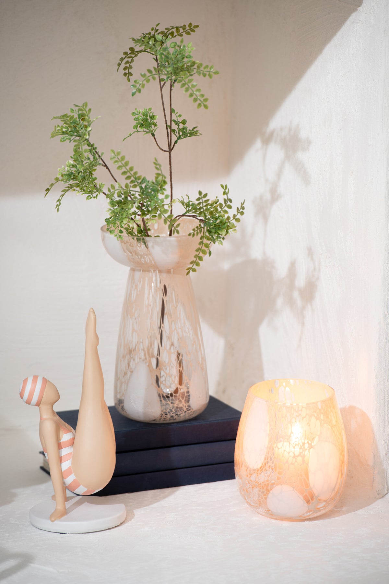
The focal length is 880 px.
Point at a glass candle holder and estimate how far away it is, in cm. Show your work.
Location: (291, 449)
Edge pixels: (290, 379), (292, 520)
Span in pixels = √((292 − 290)² + (520 − 379)²) = 141 px
True span ≈ 15.3 cm
Distance = focal length × true span / span in pixels = 880 × 15.3 / 141 = 95.5 cm
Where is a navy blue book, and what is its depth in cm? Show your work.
Location: (171, 432)
Edge pixels: (66, 422), (238, 424)
Span in pixels = √((238 − 66)² + (424 − 422)²) = 172 px
True span ≈ 20.8 cm
Distance = focal length × true span / span in pixels = 880 × 20.8 / 172 = 106.4 cm
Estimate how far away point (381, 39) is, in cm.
98.8
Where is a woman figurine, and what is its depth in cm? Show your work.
Location: (89, 434)
Edge pixels: (64, 515), (91, 308)
Span in pixels = √((91 − 64)² + (515 − 308)²) = 209 px
True span ≈ 22.5 cm
Distance = focal length × true span / span in pixels = 880 × 22.5 / 209 = 94.7 cm
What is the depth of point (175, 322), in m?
1.079
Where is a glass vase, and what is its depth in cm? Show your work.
Location: (159, 328)
Edge pixels: (154, 226), (162, 421)
Span in pixels = √((162 − 154)² + (421 − 226)²) = 195 px
True span ≈ 23.9 cm
Distance = focal length × true span / span in pixels = 880 × 23.9 / 195 = 107.9 cm
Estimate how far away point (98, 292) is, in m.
1.280
